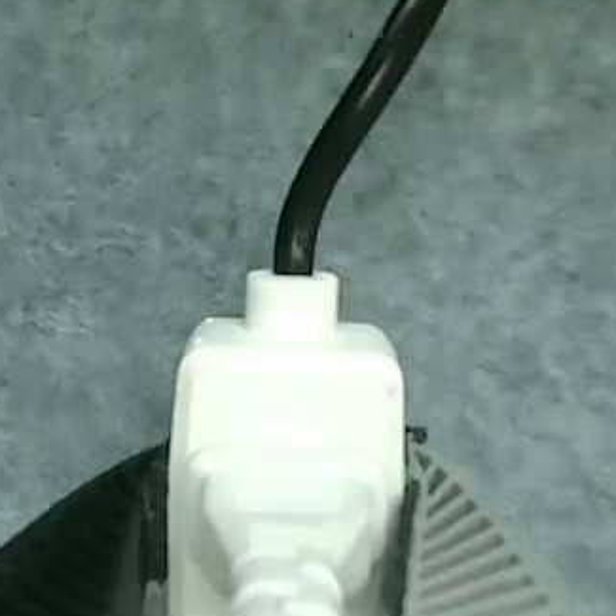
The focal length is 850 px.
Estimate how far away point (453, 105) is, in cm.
12.8
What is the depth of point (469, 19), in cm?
12.6
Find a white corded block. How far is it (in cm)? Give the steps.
Location: (289, 417)
Opposite edges: (168, 479), (403, 492)
Size in pixels = sqrt((403 - 168)**2 + (492 - 479)**2) = 235 px
True size ~ 3.0 cm
Distance = focal length * true size / size in pixels = 850 * 3.0 / 235 = 10.9 cm
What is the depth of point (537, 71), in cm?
12.6
